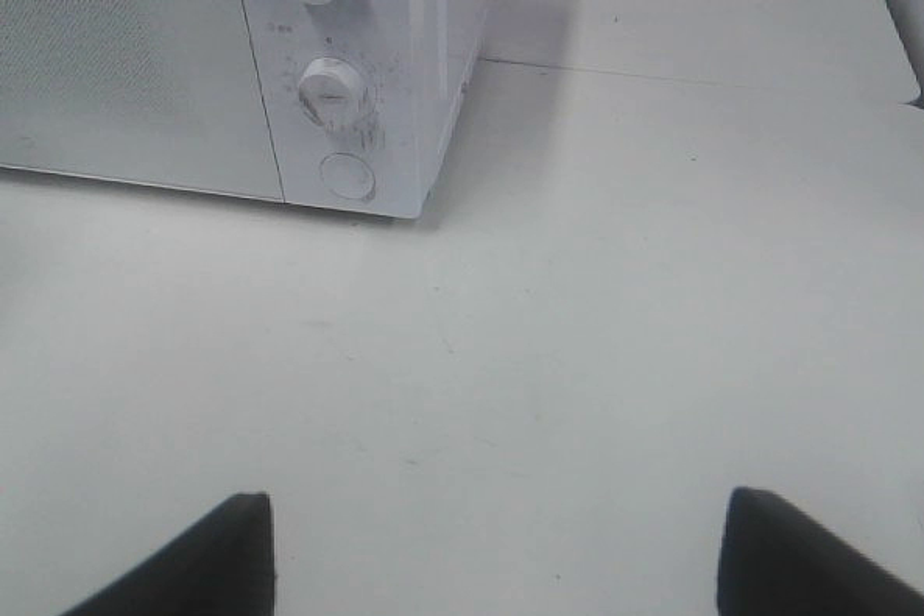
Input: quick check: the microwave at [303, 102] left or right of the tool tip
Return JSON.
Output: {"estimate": "left"}
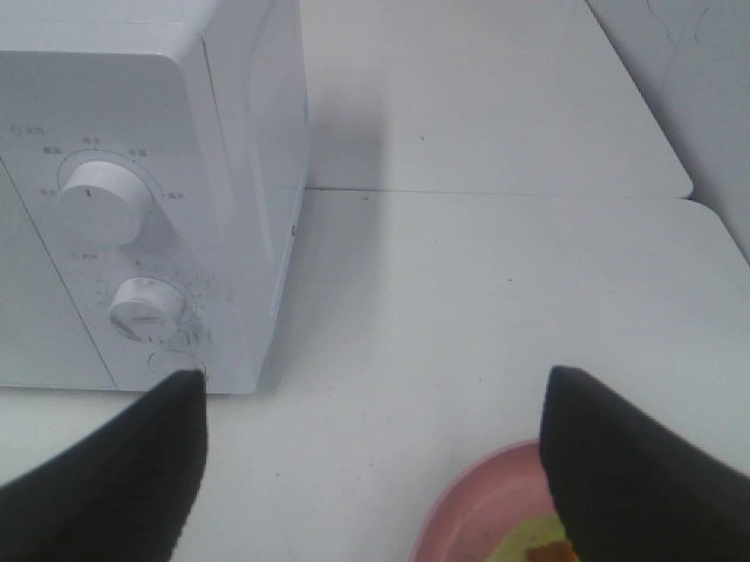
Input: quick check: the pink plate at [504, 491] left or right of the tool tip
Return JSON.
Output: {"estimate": "right"}
